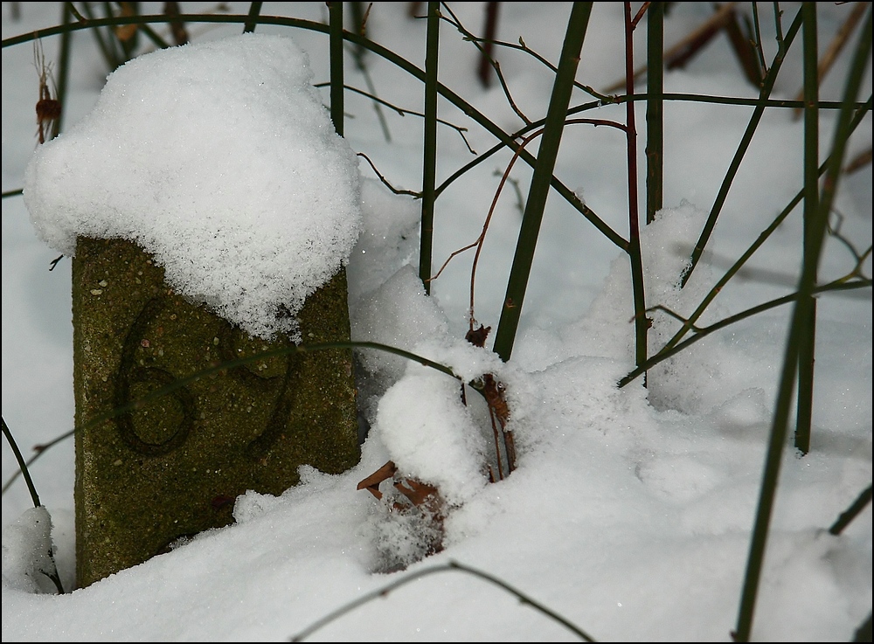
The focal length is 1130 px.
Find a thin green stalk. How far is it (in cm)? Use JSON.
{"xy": [740, 148], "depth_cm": 63.7}
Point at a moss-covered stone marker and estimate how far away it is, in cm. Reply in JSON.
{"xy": [198, 418], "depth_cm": 65.7}
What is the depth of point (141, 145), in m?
0.654
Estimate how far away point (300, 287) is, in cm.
65.9
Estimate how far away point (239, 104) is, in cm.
66.5
